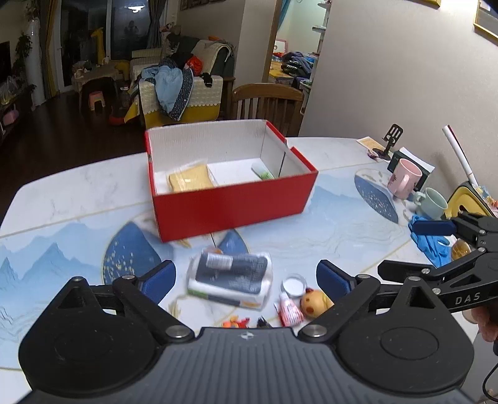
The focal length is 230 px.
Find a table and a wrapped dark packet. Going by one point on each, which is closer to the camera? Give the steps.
Table: at (78, 199), depth ≈ 40.1 cm
Wrapped dark packet: at (231, 278), depth ≈ 30.6 cm
Depths: 30.6 < 40.1
Closer: wrapped dark packet
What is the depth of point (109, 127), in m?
2.017
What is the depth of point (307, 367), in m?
0.045
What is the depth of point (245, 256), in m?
0.301
